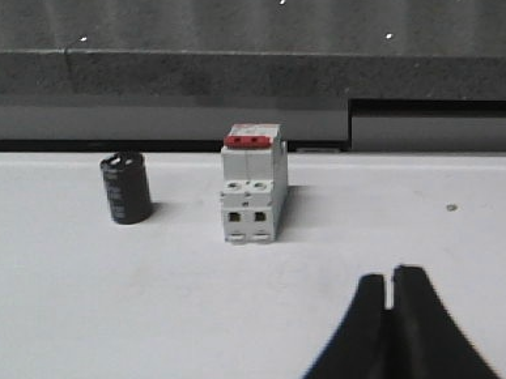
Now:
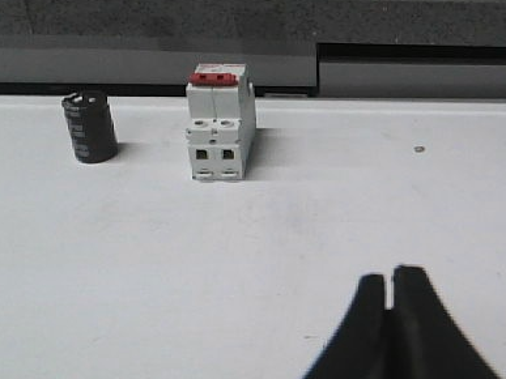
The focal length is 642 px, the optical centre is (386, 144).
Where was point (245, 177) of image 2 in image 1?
[276, 238]
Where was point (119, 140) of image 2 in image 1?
[154, 199]
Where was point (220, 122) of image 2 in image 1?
[253, 184]
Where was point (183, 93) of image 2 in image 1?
[217, 150]
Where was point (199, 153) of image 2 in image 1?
[232, 216]
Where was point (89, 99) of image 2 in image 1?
[126, 161]
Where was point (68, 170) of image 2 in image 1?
[104, 232]
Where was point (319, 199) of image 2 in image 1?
[351, 262]
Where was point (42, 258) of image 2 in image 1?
[78, 325]
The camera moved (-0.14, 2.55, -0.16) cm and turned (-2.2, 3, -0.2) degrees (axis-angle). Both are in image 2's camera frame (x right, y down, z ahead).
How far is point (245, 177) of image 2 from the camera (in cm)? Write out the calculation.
In image 1: (276, 238)
Lens distortion: small
Without the rotation = (276, 238) rotated by (2.2, -3, 0.2) degrees = (241, 213)
Disparity in y = 213 − 177 = 36 px
Pixels from centre = 213 − 144 = 69 px
Depth = (focal length × move down − pixels from centre × move ahead) ÷ disparity = (642 × 2.55 − 69 × (-0.16)) ÷ 36 = (1637.1 − (-11.04)) ÷ 36 = 1648.14 ÷ 36 = 45.8 cm
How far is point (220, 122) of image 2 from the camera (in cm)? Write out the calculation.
In image 1: (253, 184)
Lens distortion: small
Without the rotation = (253, 184) rotated by (2.2, -3, 0.2) degrees = (218, 159)
Disparity in y = 159 − 122 = 37 px
Pixels from centre = 159 − 144 = 15 px
Depth = (focal length × move down − pixels from centre × move ahead) ÷ disparity = (642 × 2.55 − 15 × (-0.16)) ÷ 37 = (1637.1 − (-2.4)) ÷ 37 = 1639.5 ÷ 37 = 44.3 cm
